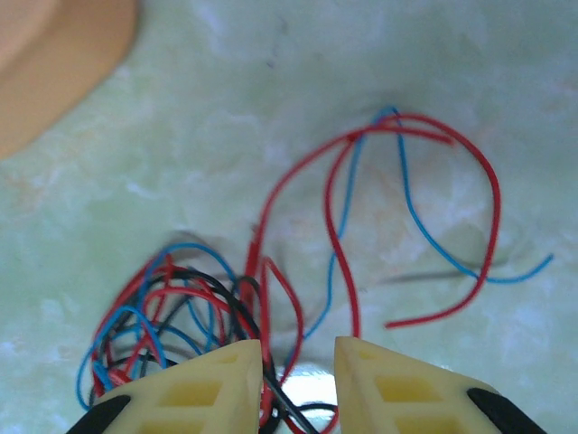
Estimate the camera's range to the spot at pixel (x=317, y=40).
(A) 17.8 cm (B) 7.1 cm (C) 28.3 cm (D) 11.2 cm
(A) 17.8 cm
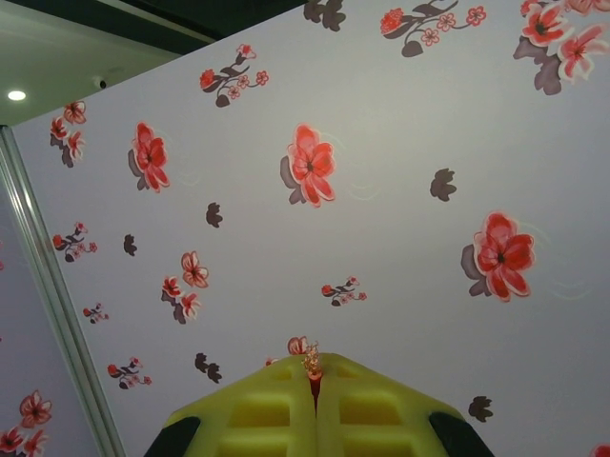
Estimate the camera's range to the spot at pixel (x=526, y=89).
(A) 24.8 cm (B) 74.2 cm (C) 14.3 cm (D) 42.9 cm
(D) 42.9 cm
